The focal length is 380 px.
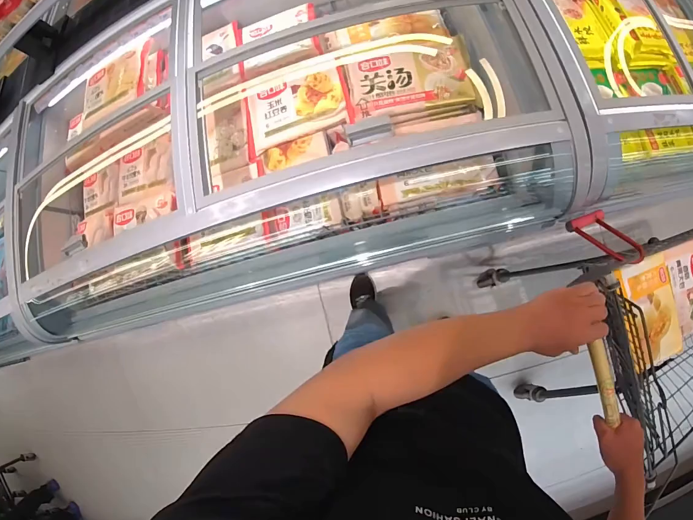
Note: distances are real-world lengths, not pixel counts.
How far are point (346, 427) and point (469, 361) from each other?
0.542 ft

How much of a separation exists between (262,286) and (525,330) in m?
0.818

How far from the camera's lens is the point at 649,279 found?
75.3 centimetres

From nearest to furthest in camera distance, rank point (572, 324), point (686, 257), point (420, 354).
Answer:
point (420, 354) → point (572, 324) → point (686, 257)

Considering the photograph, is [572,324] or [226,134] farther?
[226,134]

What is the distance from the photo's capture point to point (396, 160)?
641 mm

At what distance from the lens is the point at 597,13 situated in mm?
717

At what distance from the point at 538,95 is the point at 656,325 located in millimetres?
696

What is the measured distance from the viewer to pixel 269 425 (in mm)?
278

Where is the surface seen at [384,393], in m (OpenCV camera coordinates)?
(0.035, 0.126, 0.339)

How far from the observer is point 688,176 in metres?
0.713

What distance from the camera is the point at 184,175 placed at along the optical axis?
2.247 ft

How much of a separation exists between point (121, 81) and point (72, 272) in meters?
0.513

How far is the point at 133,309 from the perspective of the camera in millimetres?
1081

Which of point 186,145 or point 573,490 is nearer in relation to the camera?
point 186,145

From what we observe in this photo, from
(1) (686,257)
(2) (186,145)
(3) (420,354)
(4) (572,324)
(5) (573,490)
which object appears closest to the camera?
(3) (420,354)

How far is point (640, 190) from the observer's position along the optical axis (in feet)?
2.480

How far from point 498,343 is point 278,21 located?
0.962 meters

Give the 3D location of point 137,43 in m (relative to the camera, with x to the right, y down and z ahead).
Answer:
(-0.610, -0.616, 0.823)

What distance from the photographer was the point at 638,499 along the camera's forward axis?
0.325m

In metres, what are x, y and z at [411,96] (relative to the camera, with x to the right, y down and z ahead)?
(0.146, -0.391, 0.831)

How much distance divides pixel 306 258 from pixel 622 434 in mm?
807

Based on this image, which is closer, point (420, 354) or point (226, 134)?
point (420, 354)
